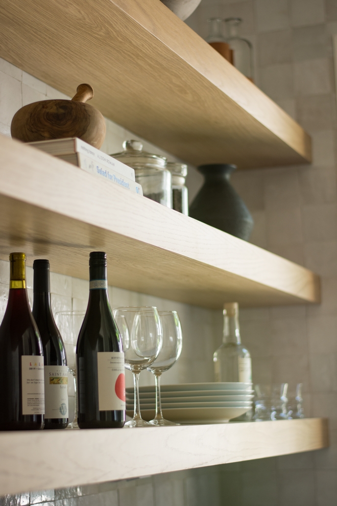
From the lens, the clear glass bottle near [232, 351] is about 243 cm away.
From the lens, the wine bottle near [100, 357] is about 164 cm away.
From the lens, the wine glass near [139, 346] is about 178 cm away.
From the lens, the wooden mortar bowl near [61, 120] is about 165 cm away.
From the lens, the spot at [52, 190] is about 145 cm away.
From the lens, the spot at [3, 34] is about 176 cm away.
